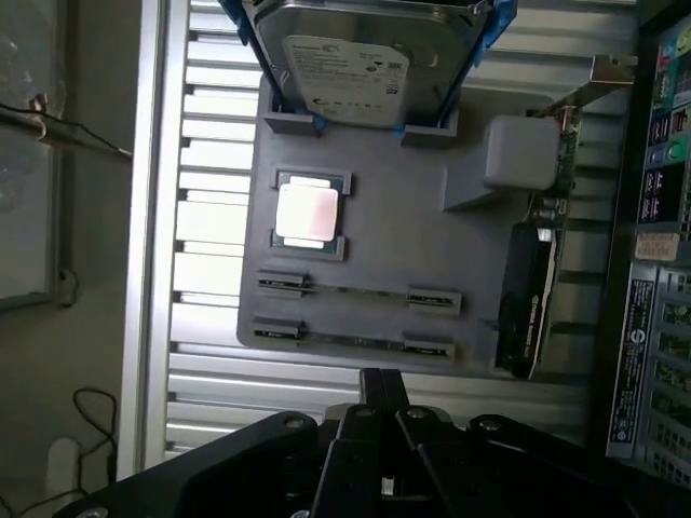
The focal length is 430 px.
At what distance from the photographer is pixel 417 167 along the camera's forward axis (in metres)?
0.310

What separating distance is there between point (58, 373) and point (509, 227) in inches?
53.40

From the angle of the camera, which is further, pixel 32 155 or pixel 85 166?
pixel 85 166

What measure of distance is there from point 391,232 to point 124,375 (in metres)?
0.236

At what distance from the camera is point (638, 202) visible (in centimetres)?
29.4

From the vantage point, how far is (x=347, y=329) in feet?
1.044

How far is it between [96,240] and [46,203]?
0.491 ft

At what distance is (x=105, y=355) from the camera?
1206 mm

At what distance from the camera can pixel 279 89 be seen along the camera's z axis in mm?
257

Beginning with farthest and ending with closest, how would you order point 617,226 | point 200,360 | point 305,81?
point 200,360
point 617,226
point 305,81

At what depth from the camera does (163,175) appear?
0.327m

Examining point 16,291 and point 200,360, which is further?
point 16,291

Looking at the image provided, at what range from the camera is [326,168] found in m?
0.303

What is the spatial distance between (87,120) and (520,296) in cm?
128.8

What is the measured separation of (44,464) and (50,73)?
3.596 ft

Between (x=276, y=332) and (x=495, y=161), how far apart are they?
0.189 m

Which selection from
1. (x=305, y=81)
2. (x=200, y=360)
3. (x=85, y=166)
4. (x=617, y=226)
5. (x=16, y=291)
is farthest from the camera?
(x=85, y=166)

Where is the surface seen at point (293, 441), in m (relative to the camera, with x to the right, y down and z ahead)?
(-0.012, 0.041, 0.098)

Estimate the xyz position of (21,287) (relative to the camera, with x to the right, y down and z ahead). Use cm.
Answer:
(-80.5, 5.9, 104.5)

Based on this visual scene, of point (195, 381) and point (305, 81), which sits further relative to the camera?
point (195, 381)

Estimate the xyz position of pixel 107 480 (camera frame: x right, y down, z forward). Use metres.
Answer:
(-0.692, 0.633, 1.227)

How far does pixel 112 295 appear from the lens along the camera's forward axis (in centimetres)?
119.2

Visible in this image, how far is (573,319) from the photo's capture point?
0.319 meters
